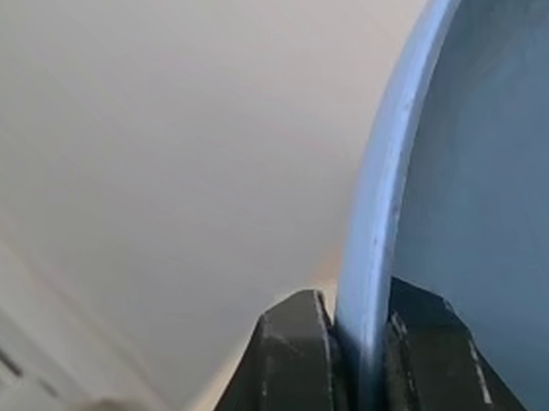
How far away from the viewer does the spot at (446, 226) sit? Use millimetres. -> 122 millimetres
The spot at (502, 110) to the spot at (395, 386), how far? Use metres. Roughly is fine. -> 0.08 metres
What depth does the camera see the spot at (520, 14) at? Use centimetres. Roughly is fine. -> 13 centimetres
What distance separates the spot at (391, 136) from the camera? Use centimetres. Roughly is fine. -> 9 centimetres
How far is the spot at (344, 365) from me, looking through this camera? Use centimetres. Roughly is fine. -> 8 centimetres
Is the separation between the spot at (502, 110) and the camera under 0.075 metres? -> no
